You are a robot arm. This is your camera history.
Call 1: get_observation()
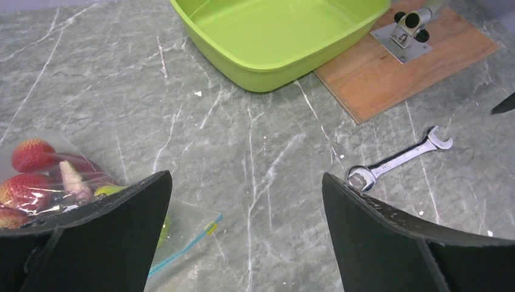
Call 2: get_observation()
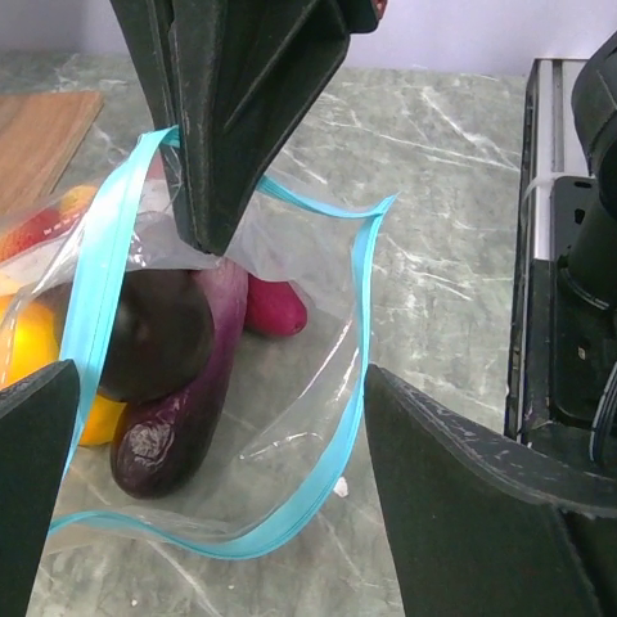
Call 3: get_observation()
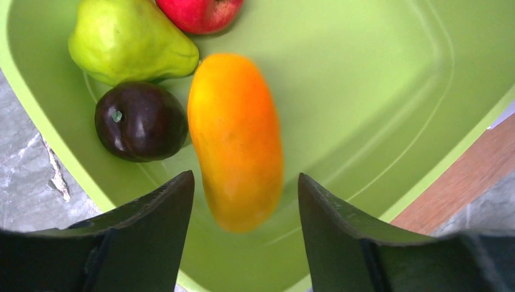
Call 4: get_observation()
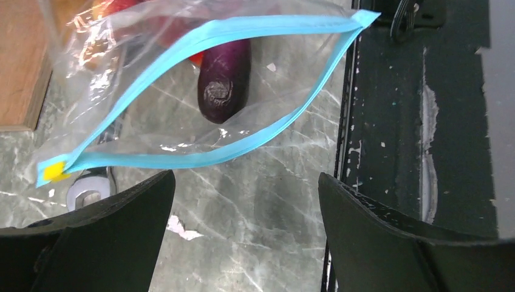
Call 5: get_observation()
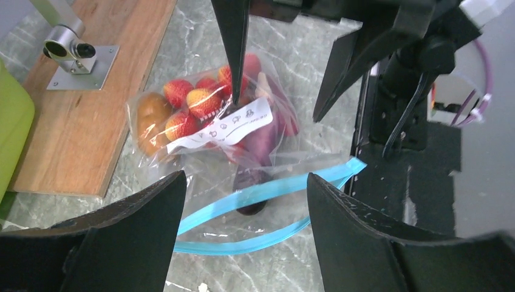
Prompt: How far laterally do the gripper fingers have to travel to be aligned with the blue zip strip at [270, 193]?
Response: 0.6 inches right

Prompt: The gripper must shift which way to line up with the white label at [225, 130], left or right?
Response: Left

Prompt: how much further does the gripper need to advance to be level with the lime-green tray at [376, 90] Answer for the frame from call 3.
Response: About 5.5 inches

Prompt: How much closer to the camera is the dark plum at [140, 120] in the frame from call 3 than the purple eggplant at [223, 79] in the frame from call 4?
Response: 1.4 inches

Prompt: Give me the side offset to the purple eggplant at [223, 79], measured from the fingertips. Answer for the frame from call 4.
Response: 0.9 inches left

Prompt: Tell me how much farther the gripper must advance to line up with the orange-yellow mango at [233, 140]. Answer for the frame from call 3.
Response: About 0.8 inches

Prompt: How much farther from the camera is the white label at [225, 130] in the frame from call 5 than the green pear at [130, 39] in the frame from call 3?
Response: 4.3 inches

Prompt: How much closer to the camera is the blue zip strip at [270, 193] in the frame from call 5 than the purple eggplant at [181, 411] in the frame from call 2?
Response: 2.3 inches

